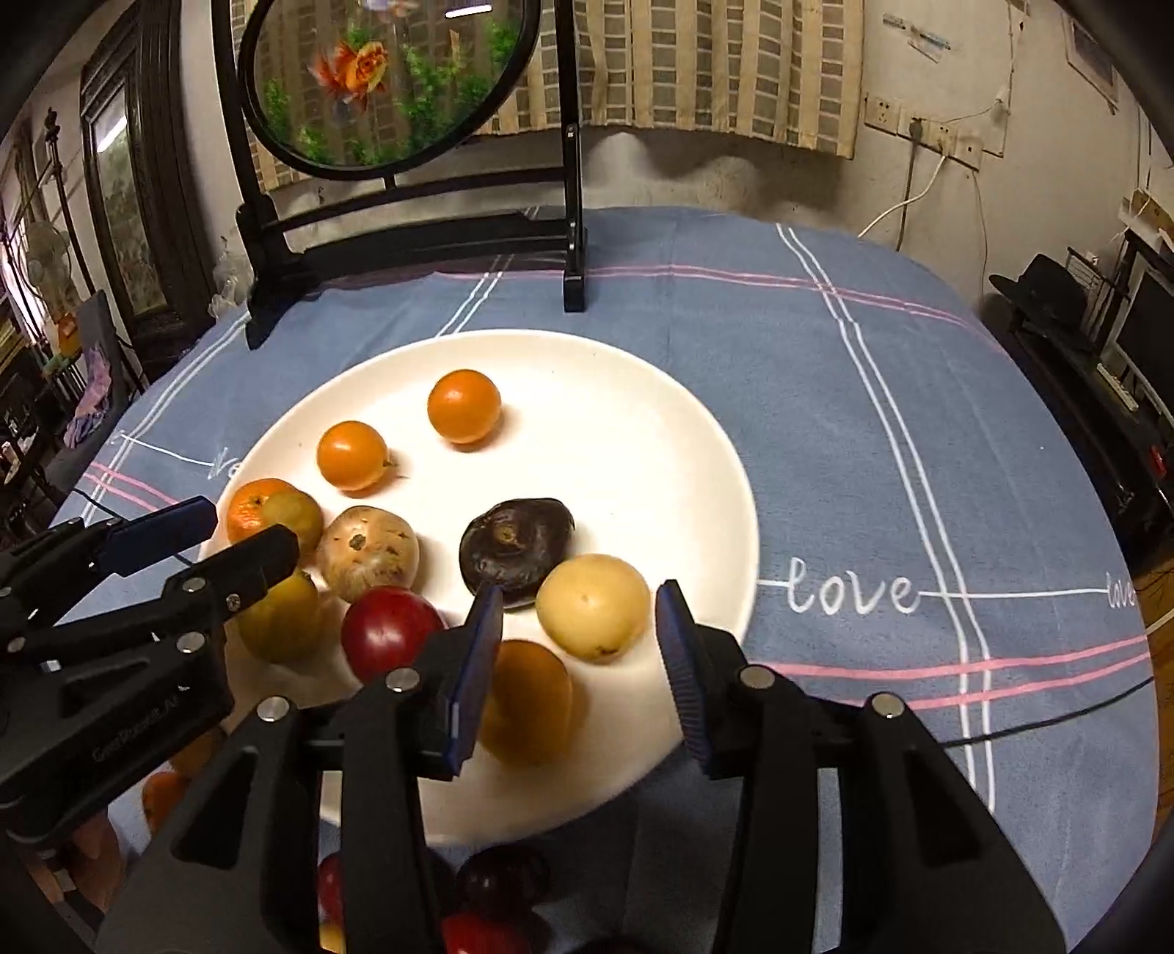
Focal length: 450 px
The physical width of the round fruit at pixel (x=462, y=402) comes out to 37mm.
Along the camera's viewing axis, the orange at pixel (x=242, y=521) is 161mm out.
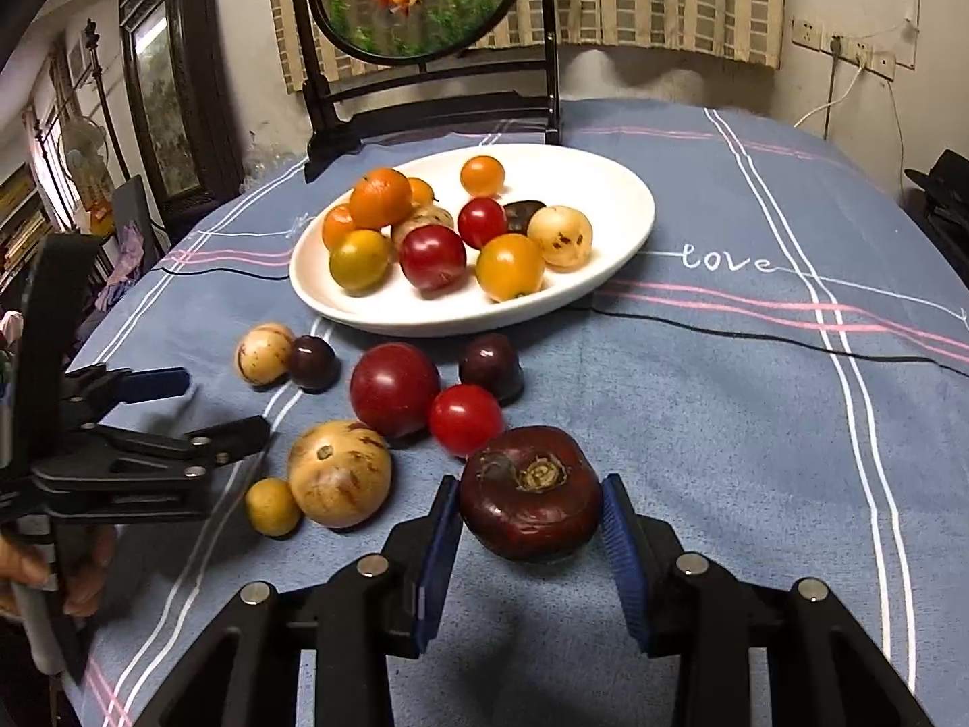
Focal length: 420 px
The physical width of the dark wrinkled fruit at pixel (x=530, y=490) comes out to 38mm.
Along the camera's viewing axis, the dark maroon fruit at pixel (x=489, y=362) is 176mm out.
